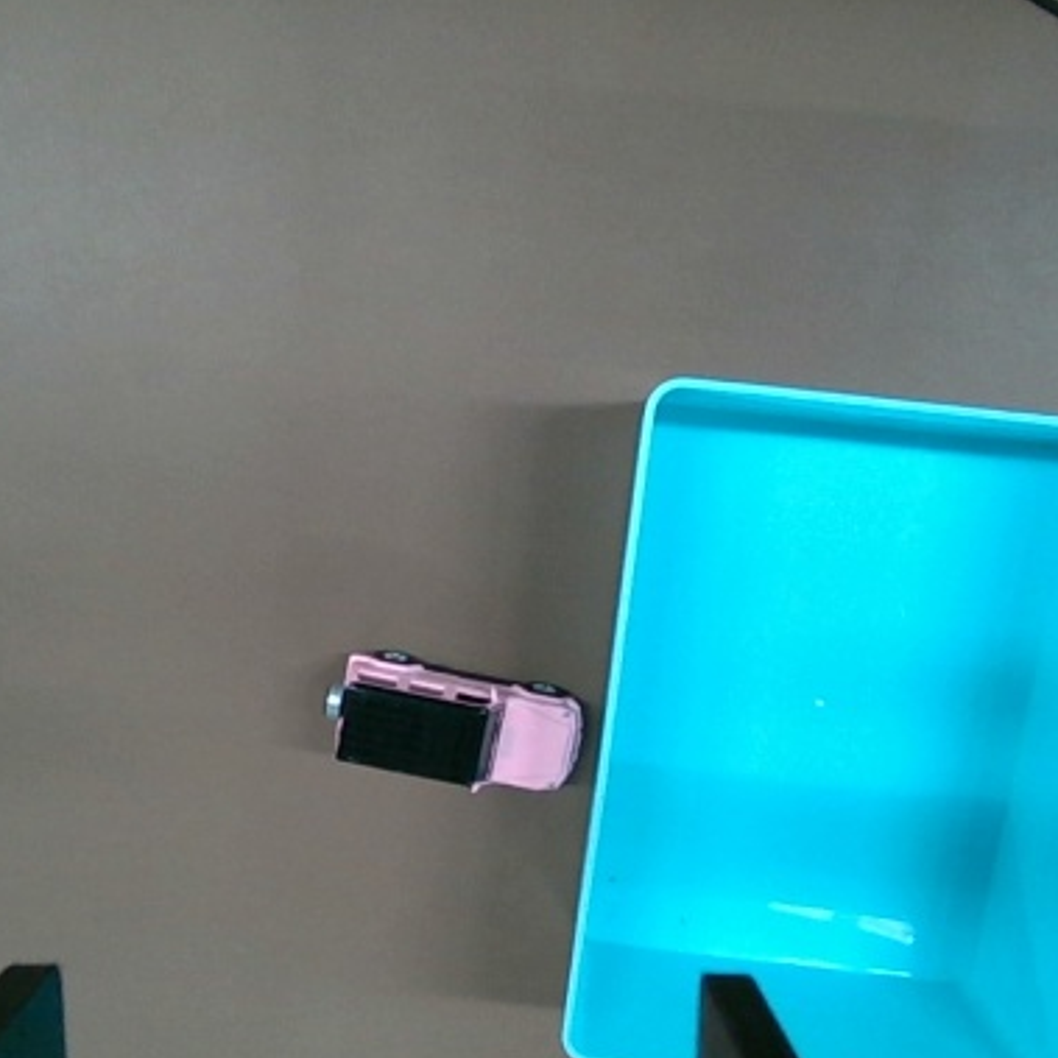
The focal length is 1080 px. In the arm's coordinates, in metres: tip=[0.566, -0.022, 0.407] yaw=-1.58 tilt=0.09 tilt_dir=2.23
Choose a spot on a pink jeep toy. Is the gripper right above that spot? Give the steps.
Pink jeep toy: at (414, 718)
Going straight down, the gripper lands at: (488, 584)
Error right in the picture ≈ -0.033 m
Error up in the picture ≈ -0.056 m
Picture right, in the arm's axes = (cos(yaw), sin(yaw)) = (cos(-1.58), sin(-1.58)) = (-0.009, -1.000)
Picture up, in the arm's axes = (-sin(yaw), cos(yaw)) = (1.000, -0.009)
Move = error right × picture right + error up × picture up = -0.033 × (-0.009, -1.000) + (-0.056) × (1.000, -0.009) = (-0.056, 0.034) m
New position = tip + move = (0.566, -0.022) + (-0.056, 0.034) = (0.510, 0.012) m
Length of the move = √((-0.056)² + 0.034²) = 0.066 m
Lined up (within 0.02 m)? 0.066 ≥ 0.02, so no
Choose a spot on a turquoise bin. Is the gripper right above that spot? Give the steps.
Turquoise bin: at (905, 621)
Going straight down, the gripper lands at: (488, 584)
Error right in the picture ≈ 0.205 m
Error up in the picture ≈ -0.018 m
Picture right, in the arm's axes = (cos(yaw), sin(yaw)) = (cos(-1.58), sin(-1.58)) = (-0.009, -1.000)
Picture up, in the arm's axes = (-sin(yaw), cos(yaw)) = (1.000, -0.009)
Move = error right × picture right + error up × picture up = 0.205 × (-0.009, -1.000) + (-0.018) × (1.000, -0.009) = (-0.020, -0.205) m
New position = tip + move = (0.566, -0.022) + (-0.020, -0.205) = (0.546, -0.227) m
Length of the move = √((-0.020)² + (-0.205)²) = 0.206 m
Lined up (within 0.02 m)? 0.206 ≥ 0.02, so no
